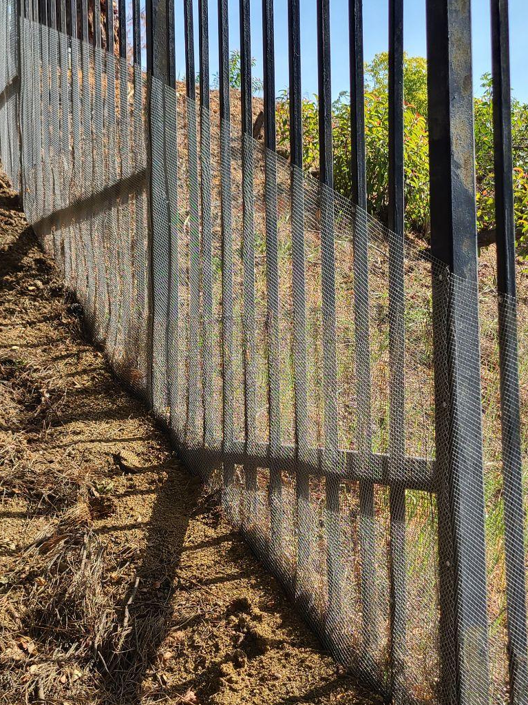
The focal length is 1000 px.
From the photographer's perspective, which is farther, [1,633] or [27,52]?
[27,52]

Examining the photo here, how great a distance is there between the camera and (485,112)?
24.1 ft

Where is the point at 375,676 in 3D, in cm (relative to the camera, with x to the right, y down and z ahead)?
(28, 82, 253)

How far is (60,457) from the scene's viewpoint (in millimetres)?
3528

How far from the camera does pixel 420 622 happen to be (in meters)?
2.36

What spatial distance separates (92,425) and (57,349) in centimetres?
59

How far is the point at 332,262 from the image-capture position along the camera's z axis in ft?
8.40

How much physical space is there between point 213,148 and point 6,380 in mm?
1371

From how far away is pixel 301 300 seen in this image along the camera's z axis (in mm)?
2721

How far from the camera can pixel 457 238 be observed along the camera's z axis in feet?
7.16

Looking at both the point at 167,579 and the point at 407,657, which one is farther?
the point at 167,579

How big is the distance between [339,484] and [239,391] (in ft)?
2.06

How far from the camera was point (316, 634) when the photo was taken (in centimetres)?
275

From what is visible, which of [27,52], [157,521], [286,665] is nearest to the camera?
[286,665]

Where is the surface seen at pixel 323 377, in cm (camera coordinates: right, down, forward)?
(16, 7, 268)

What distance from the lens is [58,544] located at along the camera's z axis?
3084 millimetres

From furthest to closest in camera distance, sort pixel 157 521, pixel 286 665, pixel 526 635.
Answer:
pixel 157 521 → pixel 286 665 → pixel 526 635

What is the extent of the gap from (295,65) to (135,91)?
1.31 metres

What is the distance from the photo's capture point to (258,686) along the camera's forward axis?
2.62 metres

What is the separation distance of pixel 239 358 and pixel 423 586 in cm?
106

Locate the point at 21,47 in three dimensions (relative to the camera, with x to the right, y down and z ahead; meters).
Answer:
(-1.21, -1.52, 4.97)

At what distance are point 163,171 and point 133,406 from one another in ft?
2.93

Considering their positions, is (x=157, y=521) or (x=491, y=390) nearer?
(x=491, y=390)
